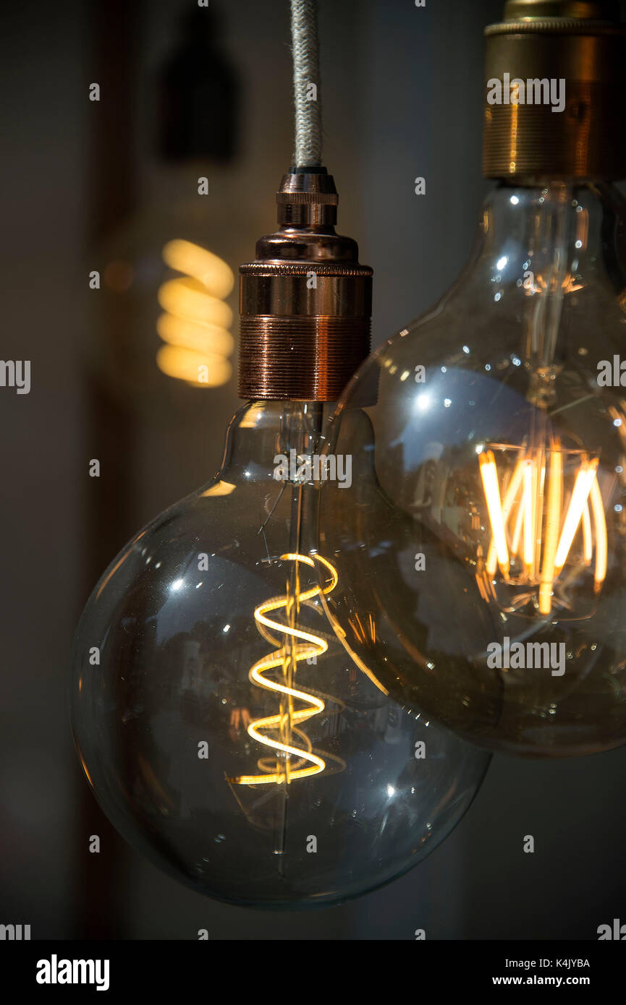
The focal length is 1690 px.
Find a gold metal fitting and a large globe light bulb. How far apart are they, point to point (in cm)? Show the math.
Gold metal fitting: pixel (304, 298), depth ≈ 50.6 cm
Large globe light bulb: pixel (259, 636), depth ≈ 49.4 cm
Gap across the image ≈ 10.1 cm
Depth gap = 50.6 - 49.4 = 1.2 cm
Distance = √(gap across the image² + depth gap²) = √(10.1² + 1.2²) = 10.2 cm
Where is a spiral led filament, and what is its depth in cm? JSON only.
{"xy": [286, 690], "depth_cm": 50.0}
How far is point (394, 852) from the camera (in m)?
0.518
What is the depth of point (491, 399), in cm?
41.3
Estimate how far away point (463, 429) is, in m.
0.413
